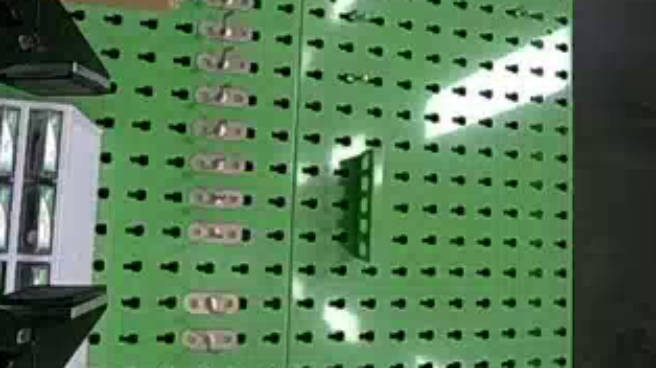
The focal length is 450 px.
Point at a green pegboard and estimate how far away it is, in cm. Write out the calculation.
Location: (408, 53)
Edges: (103, 186), (571, 186)
Span in the image = 571 − 103 = 468 px
True span ≈ 85.1 cm
Depth = focal length × true span ÷ span in the image = 450 × 85.1 ÷ 468 = 81.8 cm
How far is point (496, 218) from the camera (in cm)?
83.6
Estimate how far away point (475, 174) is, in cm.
83.3
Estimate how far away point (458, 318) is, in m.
0.809
